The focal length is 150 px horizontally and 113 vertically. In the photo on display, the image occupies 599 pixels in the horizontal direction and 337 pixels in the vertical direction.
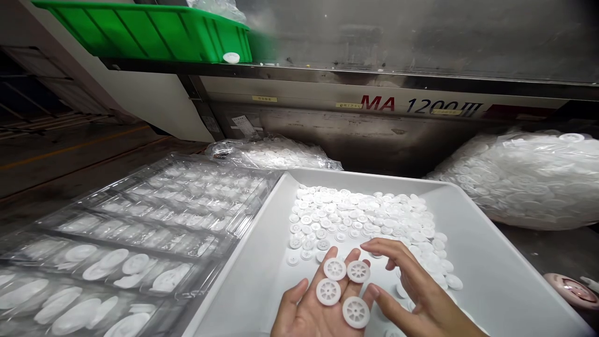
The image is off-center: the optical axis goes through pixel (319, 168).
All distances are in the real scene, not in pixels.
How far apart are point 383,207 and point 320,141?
35.9 centimetres

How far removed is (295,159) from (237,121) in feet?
0.921

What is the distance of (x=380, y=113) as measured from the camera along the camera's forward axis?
44.3cm

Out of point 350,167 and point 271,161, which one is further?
point 350,167

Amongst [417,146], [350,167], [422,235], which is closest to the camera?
[422,235]

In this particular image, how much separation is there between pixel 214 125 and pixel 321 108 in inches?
15.03

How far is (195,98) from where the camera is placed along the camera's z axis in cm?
46.0

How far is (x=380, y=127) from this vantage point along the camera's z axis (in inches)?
18.59

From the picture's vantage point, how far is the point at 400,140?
0.504 meters

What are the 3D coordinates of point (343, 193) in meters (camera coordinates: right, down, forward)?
(0.073, 0.102, 0.453)

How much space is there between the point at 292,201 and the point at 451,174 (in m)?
0.462

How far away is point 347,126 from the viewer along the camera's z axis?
1.580 feet

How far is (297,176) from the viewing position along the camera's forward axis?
0.452 meters

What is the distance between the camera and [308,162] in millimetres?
438

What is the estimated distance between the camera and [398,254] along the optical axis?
16.3 cm

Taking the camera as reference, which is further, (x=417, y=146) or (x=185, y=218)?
(x=417, y=146)

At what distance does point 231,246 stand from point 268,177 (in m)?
0.189

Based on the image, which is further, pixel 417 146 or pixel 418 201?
pixel 417 146

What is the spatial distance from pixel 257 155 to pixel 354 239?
383mm

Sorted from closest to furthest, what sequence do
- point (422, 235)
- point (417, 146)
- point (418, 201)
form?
point (422, 235) → point (418, 201) → point (417, 146)

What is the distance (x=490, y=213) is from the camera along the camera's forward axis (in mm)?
375

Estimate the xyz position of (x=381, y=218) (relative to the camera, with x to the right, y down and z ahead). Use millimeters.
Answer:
(159, 173, 384)

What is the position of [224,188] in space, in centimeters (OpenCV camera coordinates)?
(-22.6, 6.6, 36.1)
